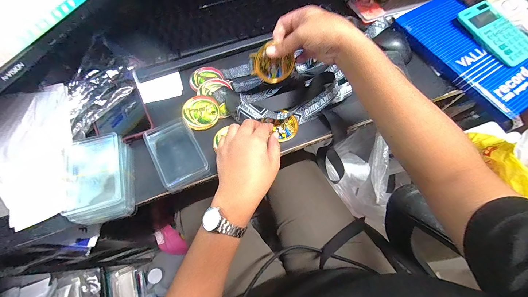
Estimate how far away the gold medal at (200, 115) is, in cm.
38.2
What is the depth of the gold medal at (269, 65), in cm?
35.4
